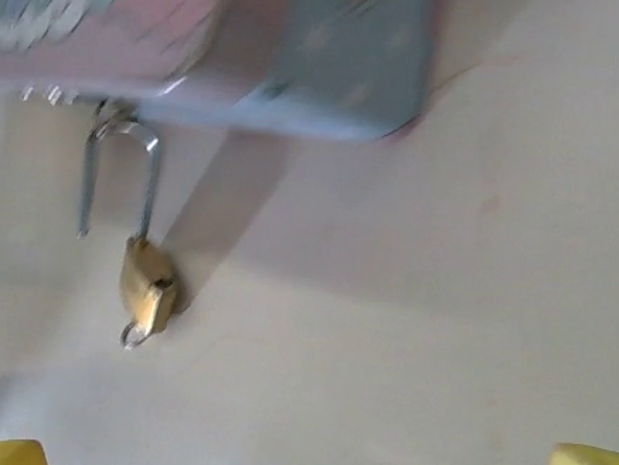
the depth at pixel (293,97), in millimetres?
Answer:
118 millimetres from the camera.
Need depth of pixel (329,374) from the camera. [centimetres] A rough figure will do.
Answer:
It's roughly 16 centimetres from the lens.
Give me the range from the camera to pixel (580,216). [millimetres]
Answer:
The camera is 123 millimetres from pixel (580,216).
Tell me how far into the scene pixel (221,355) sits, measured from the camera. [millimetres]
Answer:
About 196 millimetres.
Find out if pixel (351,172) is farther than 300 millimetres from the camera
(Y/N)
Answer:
N
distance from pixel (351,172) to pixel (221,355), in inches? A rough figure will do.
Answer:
Roughly 3 inches.
